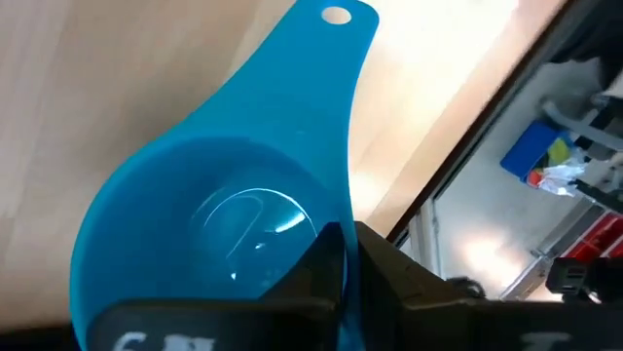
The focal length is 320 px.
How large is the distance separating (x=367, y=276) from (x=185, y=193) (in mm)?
78

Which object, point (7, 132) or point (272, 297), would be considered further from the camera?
point (7, 132)

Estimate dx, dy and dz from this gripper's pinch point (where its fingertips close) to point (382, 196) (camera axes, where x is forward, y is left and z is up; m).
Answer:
(0.124, -0.040, 0.006)

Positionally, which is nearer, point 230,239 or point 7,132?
point 7,132

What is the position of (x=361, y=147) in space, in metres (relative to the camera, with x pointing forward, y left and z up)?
(0.188, -0.028, 0.018)

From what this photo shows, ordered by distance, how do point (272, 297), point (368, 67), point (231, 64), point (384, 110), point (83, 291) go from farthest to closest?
1. point (384, 110)
2. point (368, 67)
3. point (231, 64)
4. point (83, 291)
5. point (272, 297)

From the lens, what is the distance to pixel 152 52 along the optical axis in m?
0.103

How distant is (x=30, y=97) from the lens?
0.307ft

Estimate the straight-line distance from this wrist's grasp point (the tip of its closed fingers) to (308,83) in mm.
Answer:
61

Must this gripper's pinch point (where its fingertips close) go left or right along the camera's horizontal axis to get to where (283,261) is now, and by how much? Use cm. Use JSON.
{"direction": "left", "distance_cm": 2.4}

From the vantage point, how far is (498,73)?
0.217 meters

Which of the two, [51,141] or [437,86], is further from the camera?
[437,86]

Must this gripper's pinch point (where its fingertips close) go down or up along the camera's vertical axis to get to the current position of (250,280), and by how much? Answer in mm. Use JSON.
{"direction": "down", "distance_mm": 25}

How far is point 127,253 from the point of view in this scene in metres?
0.104

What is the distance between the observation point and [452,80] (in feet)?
0.637

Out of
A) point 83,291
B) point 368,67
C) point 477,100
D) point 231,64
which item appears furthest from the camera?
point 477,100

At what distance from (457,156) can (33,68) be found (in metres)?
0.254

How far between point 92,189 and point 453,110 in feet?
0.688

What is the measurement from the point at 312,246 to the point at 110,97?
0.084 metres

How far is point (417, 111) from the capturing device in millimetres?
195

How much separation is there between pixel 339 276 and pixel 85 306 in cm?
7.6

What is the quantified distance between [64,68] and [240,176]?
6.7 cm

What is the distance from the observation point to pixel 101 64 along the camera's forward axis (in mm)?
98

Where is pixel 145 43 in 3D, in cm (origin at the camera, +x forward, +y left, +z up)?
(10.1, 5.4, 4.4)

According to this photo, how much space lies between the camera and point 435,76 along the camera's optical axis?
184 mm

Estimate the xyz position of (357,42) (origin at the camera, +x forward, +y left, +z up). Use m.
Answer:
(0.134, -0.019, 0.058)

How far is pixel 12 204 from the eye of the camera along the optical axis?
0.357 feet
